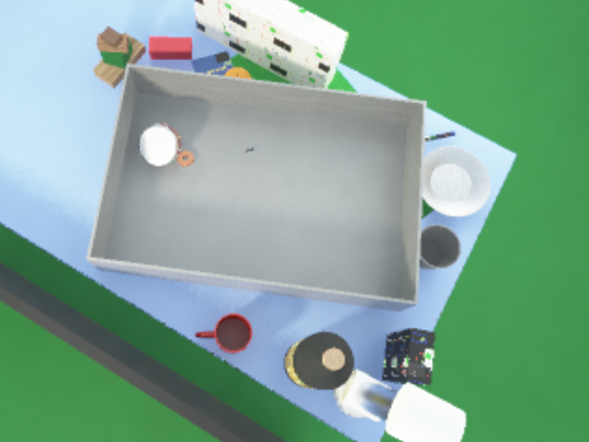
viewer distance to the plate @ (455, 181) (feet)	4
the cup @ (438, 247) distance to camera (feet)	4
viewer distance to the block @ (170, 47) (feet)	4
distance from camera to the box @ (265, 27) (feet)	4
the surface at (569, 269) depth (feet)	8
